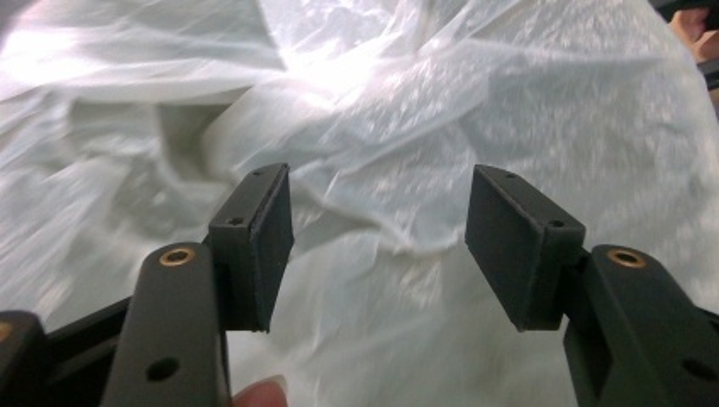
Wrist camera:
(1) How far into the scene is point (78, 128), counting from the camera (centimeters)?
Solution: It's roughly 12.6cm from the lens.
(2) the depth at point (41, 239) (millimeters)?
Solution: About 113mm.
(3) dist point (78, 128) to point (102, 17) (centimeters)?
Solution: Around 4.0cm, point to point.
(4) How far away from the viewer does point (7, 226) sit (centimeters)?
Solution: 10.6cm.
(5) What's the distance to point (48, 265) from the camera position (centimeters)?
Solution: Around 11.3cm.
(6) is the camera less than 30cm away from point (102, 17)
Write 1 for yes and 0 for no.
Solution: 1
